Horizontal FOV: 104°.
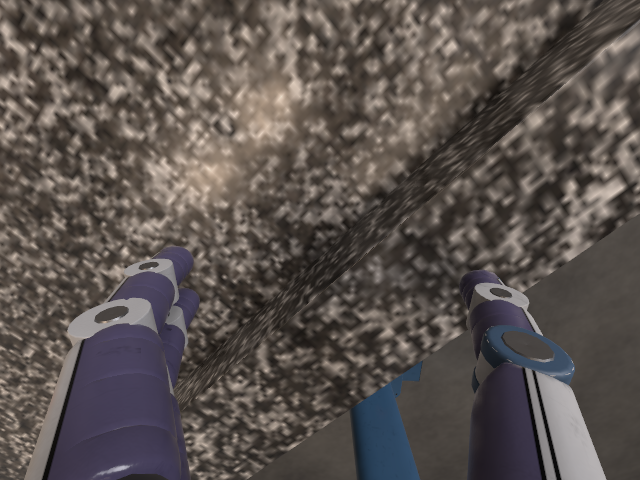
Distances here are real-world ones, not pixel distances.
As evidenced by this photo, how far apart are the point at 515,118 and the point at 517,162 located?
0.02 metres

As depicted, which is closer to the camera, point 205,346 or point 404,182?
point 404,182

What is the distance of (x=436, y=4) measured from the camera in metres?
0.16

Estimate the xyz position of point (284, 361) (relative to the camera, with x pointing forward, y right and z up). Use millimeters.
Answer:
(175, -25, -85)

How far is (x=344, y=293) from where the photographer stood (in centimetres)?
15.7

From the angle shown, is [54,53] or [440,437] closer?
[54,53]

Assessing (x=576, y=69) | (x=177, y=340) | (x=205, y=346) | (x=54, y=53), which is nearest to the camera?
(x=177, y=340)

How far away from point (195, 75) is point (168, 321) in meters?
0.16

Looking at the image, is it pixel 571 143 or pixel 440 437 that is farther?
pixel 440 437

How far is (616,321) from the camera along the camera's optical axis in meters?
1.24

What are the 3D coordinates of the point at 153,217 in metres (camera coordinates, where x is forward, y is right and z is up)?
(0.204, -0.137, 0.018)

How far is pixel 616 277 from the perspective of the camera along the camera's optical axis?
1.16 meters

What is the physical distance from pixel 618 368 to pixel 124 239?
220.3 cm

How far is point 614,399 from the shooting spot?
1.41 metres

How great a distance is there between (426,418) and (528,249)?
1758mm

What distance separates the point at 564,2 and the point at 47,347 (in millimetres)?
506

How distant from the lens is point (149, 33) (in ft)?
0.54

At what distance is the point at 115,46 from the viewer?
0.17 metres

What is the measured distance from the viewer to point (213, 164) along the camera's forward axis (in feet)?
0.62

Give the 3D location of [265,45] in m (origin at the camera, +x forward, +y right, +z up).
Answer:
(0.166, -0.036, 0.130)

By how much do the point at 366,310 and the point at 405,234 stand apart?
0.06 metres

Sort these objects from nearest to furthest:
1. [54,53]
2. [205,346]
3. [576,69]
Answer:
[576,69], [54,53], [205,346]

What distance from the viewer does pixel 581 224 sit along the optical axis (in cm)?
14.1
